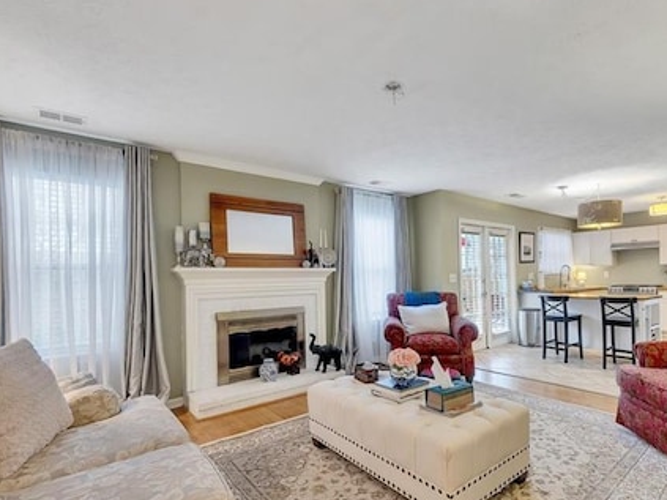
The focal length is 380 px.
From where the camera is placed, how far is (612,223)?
13.7ft

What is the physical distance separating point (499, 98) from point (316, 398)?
2372 mm

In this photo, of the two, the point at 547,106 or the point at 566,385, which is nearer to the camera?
the point at 547,106

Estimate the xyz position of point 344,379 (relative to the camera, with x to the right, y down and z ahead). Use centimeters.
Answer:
(10, 94, 263)

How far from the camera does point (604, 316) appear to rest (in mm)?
4256

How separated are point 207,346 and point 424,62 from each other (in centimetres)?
309

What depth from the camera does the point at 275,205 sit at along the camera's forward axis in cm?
436

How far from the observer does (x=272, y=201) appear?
14.3ft

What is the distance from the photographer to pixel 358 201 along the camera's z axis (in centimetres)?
505

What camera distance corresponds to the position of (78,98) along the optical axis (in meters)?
2.73

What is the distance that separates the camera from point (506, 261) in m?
6.17

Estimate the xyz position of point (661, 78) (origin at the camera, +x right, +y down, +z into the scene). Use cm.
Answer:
(204, -106, 220)

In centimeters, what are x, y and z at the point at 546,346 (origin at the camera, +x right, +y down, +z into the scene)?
(312, 141, 505)

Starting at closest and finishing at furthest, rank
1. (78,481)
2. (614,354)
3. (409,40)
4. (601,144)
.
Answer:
1. (78,481)
2. (409,40)
3. (601,144)
4. (614,354)

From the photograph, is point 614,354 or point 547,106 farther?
point 614,354

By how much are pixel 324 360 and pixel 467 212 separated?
3.13 m

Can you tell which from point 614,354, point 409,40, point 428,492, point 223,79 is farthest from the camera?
point 614,354

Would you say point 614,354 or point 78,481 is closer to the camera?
point 78,481

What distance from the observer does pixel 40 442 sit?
1593 millimetres

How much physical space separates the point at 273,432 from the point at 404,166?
2.90 meters

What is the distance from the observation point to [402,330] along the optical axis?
3.95m

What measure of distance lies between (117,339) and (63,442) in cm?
185

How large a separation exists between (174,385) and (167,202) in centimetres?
174
